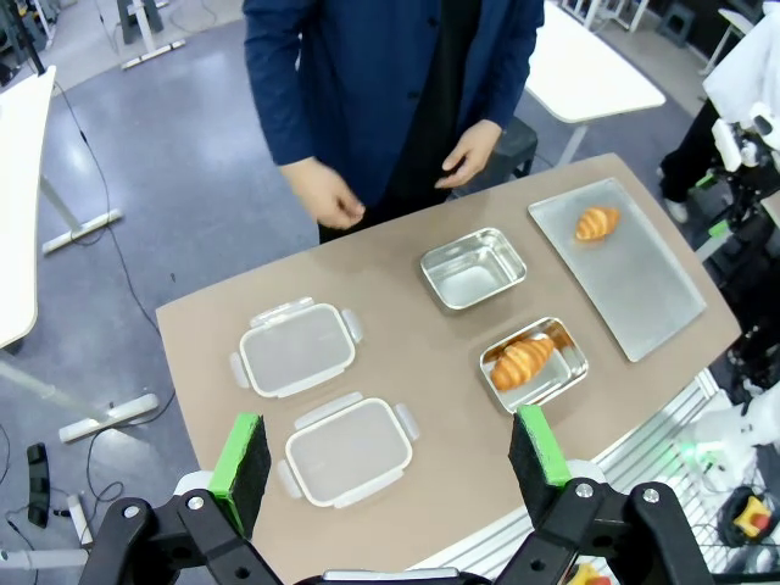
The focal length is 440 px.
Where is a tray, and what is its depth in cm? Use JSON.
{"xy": [629, 273], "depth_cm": 89.4}
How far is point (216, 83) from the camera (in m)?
2.393
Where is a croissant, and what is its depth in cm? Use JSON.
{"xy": [597, 222], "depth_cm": 89.3}
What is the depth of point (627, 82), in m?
1.279
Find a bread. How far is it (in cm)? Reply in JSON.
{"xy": [527, 356], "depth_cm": 73.4}
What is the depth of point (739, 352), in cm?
174.8
